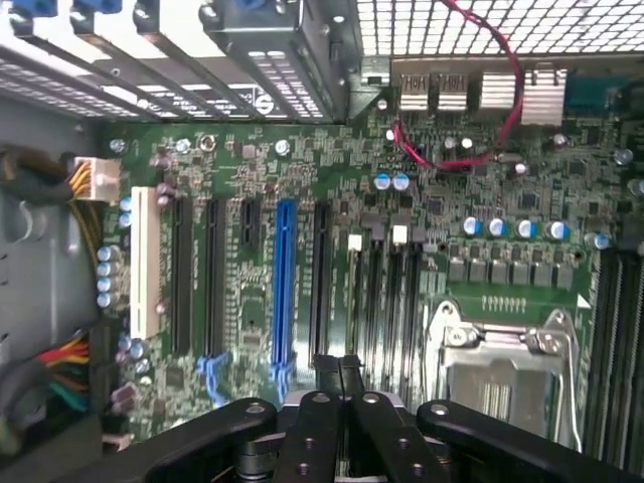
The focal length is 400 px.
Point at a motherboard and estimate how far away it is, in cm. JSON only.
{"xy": [305, 242], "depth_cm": 22.1}
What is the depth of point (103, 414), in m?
0.229
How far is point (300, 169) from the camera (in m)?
0.219
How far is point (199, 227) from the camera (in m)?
0.230
